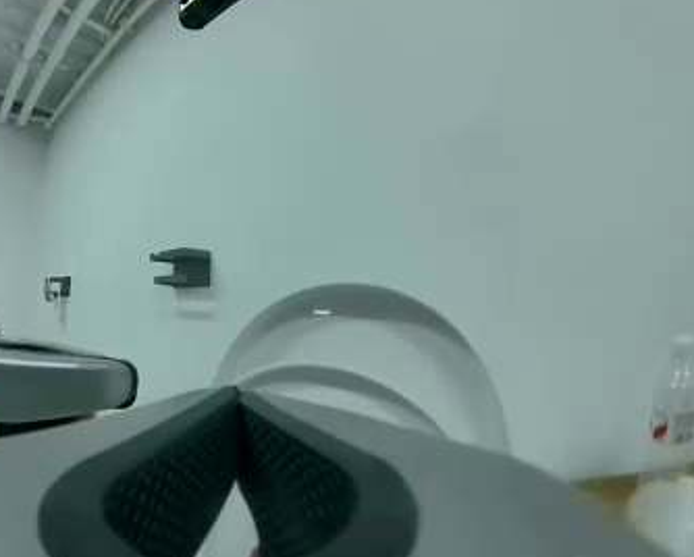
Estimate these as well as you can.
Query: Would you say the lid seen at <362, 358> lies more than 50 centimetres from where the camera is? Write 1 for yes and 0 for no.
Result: 0
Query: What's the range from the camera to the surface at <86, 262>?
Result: 109.0 centimetres
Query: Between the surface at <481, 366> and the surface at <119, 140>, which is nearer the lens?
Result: The surface at <481, 366>
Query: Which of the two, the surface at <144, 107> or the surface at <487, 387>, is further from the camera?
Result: The surface at <144, 107>
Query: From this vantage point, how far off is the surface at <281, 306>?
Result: 38.0 centimetres
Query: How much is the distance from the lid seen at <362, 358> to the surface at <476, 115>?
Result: 44.9 centimetres
